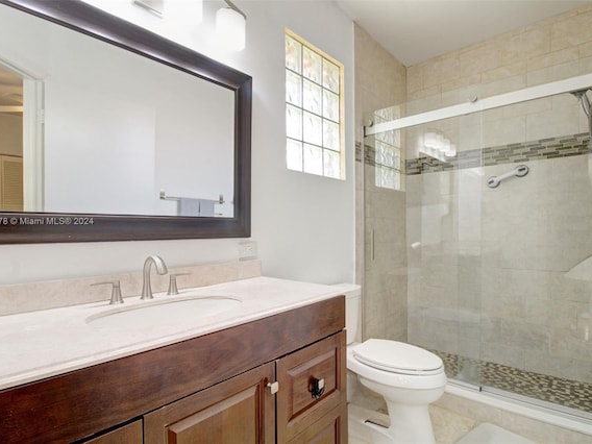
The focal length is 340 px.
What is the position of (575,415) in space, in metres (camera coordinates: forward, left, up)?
(1.80, -1.49, -1.03)

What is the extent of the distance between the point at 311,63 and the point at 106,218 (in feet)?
5.08

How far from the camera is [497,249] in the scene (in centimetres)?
241

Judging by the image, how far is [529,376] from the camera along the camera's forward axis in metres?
2.23

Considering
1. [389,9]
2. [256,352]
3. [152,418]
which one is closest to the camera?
[152,418]

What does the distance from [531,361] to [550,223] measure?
3.10ft

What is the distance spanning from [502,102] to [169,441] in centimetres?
253

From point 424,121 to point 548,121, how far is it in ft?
2.54

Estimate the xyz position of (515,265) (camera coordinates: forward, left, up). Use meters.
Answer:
(2.38, -1.55, -0.31)

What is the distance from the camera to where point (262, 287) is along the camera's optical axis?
133 cm

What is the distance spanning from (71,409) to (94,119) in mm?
874

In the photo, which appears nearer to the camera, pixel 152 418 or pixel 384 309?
pixel 152 418

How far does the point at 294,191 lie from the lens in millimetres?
1832

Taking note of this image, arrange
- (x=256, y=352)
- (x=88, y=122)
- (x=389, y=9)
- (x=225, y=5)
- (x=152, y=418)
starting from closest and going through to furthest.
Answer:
(x=152, y=418)
(x=256, y=352)
(x=88, y=122)
(x=225, y=5)
(x=389, y=9)

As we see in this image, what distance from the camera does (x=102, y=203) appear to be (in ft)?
3.59

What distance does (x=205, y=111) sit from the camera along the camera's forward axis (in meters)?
1.42

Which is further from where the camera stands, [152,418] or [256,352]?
[256,352]

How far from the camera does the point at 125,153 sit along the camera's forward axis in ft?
3.82

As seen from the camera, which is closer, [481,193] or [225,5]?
[225,5]

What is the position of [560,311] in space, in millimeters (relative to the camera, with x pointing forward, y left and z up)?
(2207, -1730, -584)

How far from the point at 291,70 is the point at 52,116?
127cm

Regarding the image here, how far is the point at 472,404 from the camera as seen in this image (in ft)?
6.66

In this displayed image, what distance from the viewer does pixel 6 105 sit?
919 millimetres
